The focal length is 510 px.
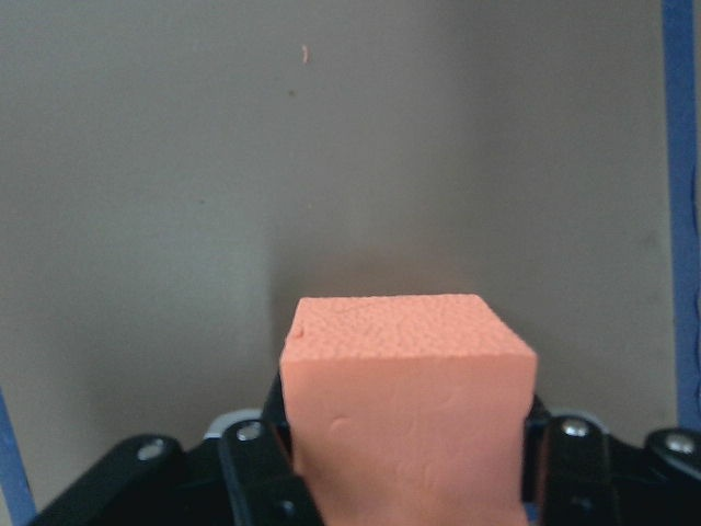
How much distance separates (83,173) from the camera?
16.5 centimetres

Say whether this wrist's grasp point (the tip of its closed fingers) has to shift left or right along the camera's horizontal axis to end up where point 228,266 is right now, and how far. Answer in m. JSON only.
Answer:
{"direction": "left", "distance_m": 0.055}

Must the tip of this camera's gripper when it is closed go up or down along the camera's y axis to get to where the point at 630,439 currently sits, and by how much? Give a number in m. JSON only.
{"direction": "down", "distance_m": 0.026}

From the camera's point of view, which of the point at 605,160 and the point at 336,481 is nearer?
the point at 336,481

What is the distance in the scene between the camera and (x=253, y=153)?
0.17m

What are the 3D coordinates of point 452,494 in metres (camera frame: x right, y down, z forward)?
(0.022, 0.055, 0.121)

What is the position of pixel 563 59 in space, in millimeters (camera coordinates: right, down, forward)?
(65, -64, 162)

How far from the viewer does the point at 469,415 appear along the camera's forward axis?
0.12 m

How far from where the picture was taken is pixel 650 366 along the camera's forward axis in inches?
7.10

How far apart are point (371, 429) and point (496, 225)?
3.34 inches

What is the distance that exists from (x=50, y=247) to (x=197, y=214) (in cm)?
5.0

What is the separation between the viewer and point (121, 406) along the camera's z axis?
0.18 metres

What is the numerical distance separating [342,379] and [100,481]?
51 mm

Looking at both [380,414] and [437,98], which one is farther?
[437,98]

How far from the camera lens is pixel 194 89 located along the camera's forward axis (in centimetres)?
16.1

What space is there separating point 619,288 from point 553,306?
0.02 m

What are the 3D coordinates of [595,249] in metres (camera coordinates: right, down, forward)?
(0.080, -0.004, 0.173)

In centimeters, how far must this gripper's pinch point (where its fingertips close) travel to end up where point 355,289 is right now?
3.5

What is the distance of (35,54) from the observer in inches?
6.22

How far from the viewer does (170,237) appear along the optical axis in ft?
0.55

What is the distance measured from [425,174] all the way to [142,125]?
0.301ft

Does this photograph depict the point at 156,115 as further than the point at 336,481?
Yes

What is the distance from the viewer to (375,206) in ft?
0.55

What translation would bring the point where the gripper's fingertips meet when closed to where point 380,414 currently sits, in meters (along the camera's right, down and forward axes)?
(-0.007, -0.004, -0.042)

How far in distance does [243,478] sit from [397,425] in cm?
3.9
